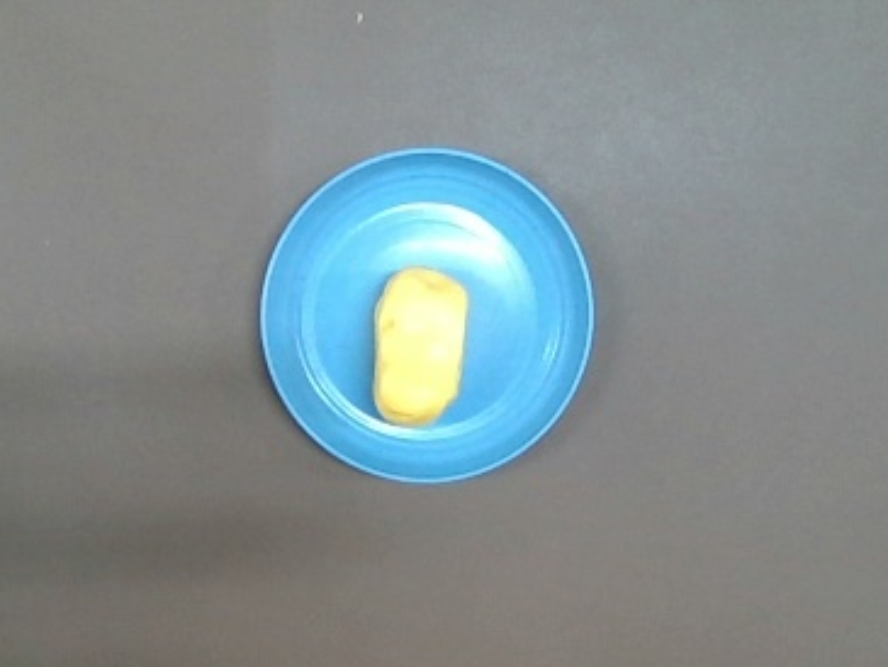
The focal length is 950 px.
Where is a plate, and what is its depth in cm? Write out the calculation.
Pixel: (441, 210)
Edge pixels: (426, 149), (426, 483)
Apparent size = 483 - 149 = 334 px
True size ~ 19.7 cm
Distance = focal length * true size / apparent size = 950 * 19.7 / 334 = 56.0 cm
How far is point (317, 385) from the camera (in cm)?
58.0
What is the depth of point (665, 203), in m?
0.563
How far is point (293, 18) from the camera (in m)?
0.543
